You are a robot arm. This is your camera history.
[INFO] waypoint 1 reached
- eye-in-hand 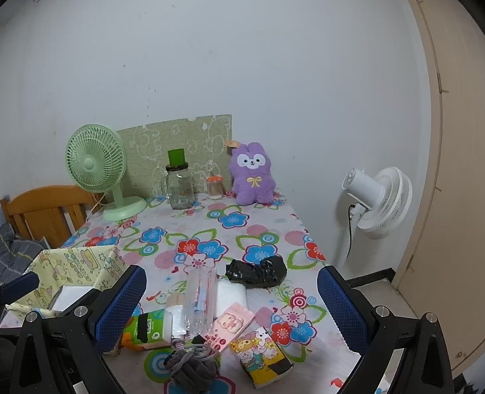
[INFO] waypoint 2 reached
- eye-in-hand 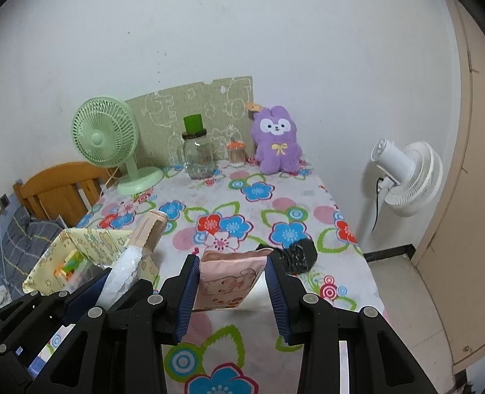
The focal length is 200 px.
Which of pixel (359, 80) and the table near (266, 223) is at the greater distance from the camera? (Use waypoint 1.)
pixel (359, 80)
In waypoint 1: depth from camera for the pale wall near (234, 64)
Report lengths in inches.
24.0 inches
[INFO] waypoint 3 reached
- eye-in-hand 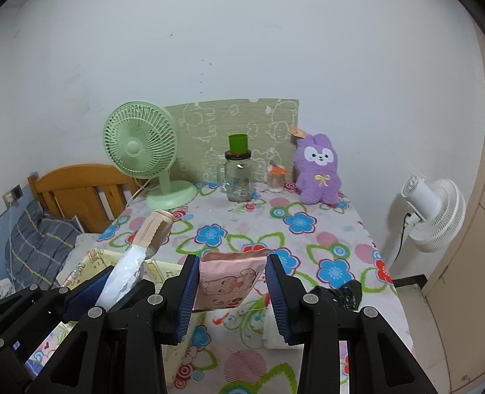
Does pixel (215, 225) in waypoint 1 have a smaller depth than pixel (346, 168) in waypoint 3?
yep
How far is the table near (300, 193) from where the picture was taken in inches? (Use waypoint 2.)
19.1 inches
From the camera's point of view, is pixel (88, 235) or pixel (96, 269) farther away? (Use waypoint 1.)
pixel (88, 235)
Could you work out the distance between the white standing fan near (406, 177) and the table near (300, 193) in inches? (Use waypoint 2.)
16.7 inches
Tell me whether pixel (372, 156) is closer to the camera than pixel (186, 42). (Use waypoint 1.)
nope
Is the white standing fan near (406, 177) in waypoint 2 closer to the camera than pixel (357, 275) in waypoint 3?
nope
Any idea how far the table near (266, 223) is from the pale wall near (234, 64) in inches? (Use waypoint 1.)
21.5 inches
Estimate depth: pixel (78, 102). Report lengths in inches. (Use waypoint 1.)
22.4 inches
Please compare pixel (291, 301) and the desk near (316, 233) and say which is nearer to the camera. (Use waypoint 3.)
pixel (291, 301)
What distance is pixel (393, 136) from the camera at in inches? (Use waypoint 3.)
22.5 inches
